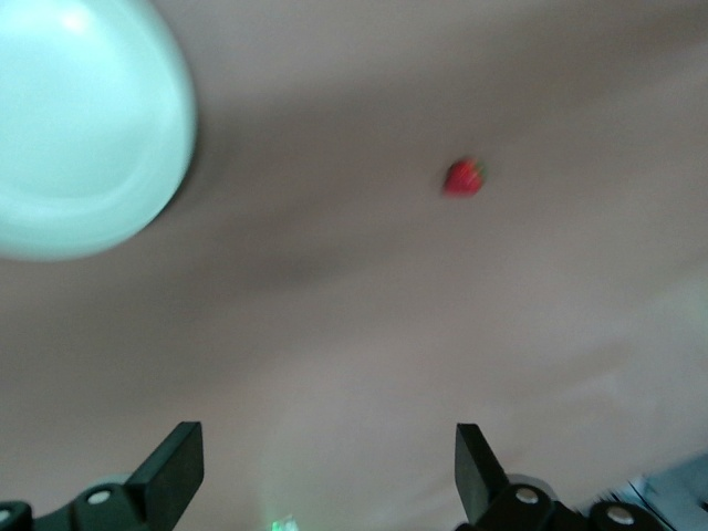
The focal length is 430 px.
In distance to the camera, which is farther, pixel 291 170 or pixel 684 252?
pixel 684 252

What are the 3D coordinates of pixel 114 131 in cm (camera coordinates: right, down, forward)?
(-17.3, -9.9, 30.3)

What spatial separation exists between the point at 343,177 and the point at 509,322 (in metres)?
0.273

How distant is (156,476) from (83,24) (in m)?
0.291

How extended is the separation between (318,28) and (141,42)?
0.122 metres

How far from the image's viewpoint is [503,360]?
0.532 m

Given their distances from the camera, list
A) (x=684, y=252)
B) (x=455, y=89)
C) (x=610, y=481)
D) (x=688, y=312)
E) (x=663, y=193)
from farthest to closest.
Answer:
(x=610, y=481) > (x=688, y=312) > (x=684, y=252) > (x=663, y=193) > (x=455, y=89)

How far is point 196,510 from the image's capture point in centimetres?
50.4

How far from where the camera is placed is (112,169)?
314 mm

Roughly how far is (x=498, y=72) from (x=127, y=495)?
389 mm

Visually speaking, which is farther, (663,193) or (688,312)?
(688,312)

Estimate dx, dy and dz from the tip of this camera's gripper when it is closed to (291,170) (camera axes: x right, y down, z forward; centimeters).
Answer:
(-4.4, -14.5, 19.1)

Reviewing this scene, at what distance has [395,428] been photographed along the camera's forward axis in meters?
0.534

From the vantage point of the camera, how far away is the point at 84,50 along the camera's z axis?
27.9cm

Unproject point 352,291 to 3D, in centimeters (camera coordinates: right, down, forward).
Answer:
(-0.5, 2.1, 42.5)

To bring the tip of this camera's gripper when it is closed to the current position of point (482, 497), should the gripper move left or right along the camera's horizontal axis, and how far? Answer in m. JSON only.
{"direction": "right", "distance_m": 0.045}

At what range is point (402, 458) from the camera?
56.5cm

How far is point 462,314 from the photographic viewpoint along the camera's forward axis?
0.479m

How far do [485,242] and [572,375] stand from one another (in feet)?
0.907

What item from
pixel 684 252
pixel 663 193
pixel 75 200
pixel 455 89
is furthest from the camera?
pixel 684 252

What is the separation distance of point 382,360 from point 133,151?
31.4 centimetres

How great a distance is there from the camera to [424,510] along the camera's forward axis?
0.637m

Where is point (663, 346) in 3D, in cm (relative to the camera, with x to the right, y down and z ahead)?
(44.1, 11.1, 61.3)

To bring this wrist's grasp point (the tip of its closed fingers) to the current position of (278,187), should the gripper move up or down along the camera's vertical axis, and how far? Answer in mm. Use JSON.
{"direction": "up", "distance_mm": 132}

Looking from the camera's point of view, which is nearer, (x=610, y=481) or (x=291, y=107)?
(x=291, y=107)

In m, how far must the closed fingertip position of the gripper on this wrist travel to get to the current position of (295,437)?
0.361

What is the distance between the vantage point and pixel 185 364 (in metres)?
0.411
